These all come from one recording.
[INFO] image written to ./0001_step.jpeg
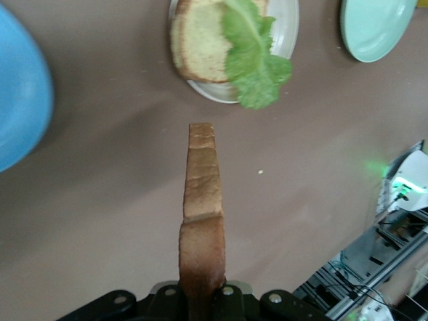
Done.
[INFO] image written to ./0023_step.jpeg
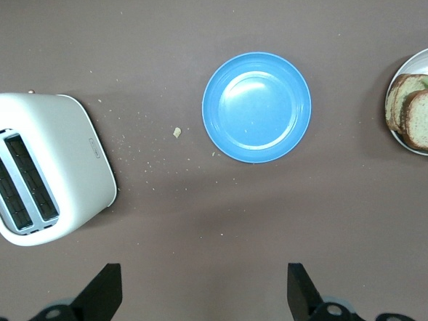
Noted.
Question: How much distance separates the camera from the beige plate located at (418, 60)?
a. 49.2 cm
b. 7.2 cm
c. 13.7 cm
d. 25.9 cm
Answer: a.

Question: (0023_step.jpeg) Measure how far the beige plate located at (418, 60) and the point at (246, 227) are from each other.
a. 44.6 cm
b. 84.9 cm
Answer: a.

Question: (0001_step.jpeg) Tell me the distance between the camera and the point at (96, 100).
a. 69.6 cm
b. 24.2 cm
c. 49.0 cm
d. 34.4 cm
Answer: d.

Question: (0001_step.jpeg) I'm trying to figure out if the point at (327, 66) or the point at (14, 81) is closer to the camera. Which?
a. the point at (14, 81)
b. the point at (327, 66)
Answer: a.

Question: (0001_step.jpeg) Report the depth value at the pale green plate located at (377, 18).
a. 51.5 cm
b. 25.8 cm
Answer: a.

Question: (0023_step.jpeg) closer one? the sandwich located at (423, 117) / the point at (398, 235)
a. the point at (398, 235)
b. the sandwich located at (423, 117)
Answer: b.

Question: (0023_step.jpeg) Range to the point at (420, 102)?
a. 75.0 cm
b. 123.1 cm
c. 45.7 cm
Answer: c.

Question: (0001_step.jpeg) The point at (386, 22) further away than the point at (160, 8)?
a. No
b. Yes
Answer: b.

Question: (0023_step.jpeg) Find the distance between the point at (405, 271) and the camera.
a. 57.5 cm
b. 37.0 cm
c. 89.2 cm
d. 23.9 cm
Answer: a.

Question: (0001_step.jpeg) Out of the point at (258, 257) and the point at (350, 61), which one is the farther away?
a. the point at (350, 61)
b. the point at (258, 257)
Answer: b.

